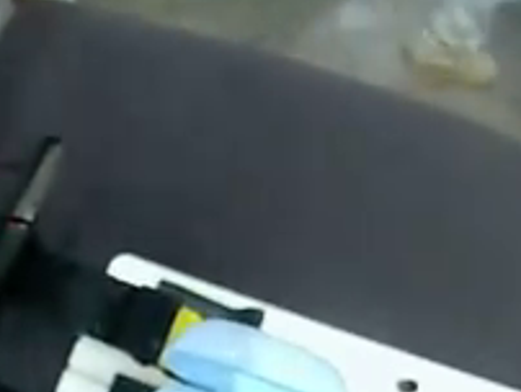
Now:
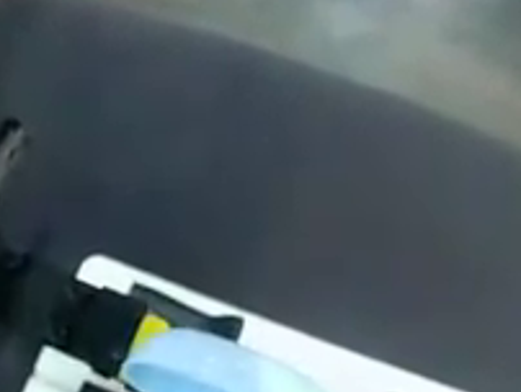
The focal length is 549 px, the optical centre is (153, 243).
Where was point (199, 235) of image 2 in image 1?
[221, 234]
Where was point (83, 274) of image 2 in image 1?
[114, 272]
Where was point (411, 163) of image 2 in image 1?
[419, 160]
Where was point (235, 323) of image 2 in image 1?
[257, 315]
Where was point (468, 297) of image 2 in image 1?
[475, 287]
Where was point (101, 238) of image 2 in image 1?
[129, 237]
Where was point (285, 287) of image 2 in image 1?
[302, 279]
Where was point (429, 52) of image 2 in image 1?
[438, 43]
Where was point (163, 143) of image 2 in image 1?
[184, 146]
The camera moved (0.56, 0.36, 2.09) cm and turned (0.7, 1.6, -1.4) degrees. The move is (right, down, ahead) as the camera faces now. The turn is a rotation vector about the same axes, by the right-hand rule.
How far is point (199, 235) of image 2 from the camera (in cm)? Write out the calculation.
Match in image 1: (221, 234)
Lens distortion: small
With the camera's turn undone = (221, 234) rotated by (-0.7, -1.6, 1.4) degrees = (206, 242)
Disparity in x = 206 - 199 = 7 px, too small to triangulate
Estimated depth: about 32.8 cm
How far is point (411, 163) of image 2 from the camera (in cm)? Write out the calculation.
Match in image 1: (419, 160)
Lens distortion: too large to triangulate
Estimated depth: about 33.3 cm
